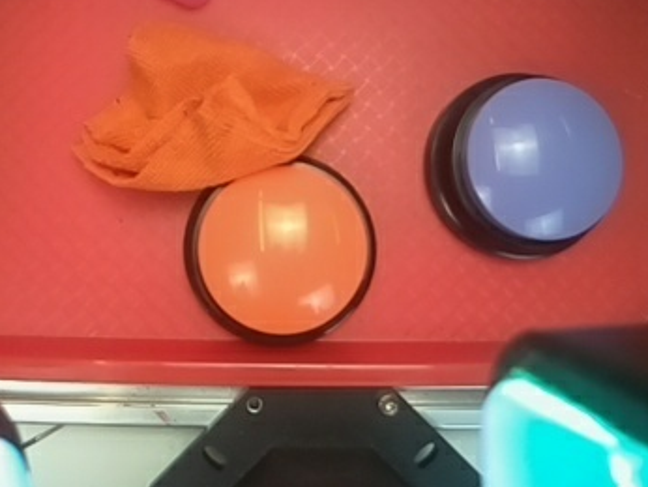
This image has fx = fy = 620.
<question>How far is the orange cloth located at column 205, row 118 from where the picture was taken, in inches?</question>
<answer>9.4in.</answer>
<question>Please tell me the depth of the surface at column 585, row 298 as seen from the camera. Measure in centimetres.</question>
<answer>30.6cm.</answer>
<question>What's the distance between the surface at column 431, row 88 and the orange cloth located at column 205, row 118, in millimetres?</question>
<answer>117mm.</answer>
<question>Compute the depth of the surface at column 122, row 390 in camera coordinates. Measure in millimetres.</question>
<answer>283mm.</answer>
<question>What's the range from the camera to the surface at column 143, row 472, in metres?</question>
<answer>0.285m.</answer>
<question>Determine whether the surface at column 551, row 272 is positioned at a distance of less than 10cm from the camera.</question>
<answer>No.</answer>
